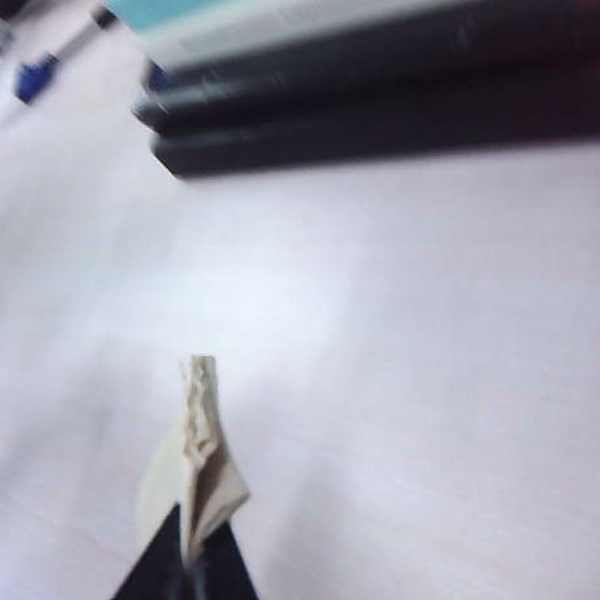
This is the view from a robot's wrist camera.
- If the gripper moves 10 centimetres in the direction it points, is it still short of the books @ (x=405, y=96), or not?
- Yes.
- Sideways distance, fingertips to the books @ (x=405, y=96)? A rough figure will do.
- Right 6 centimetres.
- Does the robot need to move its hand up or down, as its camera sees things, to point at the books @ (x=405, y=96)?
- Up.
